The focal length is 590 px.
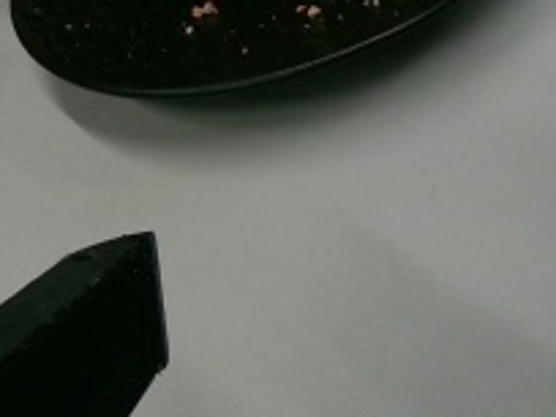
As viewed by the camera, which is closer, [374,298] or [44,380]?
[44,380]

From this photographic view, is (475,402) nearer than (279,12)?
Yes

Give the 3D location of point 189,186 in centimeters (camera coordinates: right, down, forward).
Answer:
(-2.5, -0.7, 18.4)

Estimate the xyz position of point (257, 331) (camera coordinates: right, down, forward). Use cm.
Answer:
(-0.4, 3.0, 14.8)

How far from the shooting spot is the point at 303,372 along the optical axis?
138 mm

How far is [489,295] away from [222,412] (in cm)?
6.7

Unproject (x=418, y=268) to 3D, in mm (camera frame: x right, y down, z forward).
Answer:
(34, 15, 141)

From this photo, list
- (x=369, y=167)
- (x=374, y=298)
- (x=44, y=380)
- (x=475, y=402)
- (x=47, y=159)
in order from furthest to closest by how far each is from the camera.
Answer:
(x=47, y=159) → (x=369, y=167) → (x=374, y=298) → (x=475, y=402) → (x=44, y=380)

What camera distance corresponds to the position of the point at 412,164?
15.8cm

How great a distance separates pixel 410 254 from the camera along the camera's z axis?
0.472 ft

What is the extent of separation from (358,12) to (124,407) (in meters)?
0.133

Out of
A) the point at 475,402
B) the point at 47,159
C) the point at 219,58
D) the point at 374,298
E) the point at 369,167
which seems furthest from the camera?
the point at 47,159

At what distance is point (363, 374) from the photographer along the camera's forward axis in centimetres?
13.2

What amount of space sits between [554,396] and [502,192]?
52mm

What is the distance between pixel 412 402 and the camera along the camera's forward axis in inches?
4.90

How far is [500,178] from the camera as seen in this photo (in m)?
0.146

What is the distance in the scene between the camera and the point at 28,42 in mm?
216

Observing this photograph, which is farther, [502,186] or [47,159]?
[47,159]

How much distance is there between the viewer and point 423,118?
16.6 centimetres

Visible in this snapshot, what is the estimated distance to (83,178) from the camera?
202 millimetres

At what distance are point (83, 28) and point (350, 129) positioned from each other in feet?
0.345

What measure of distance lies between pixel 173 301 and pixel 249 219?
0.095 feet

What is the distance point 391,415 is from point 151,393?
5.9 centimetres
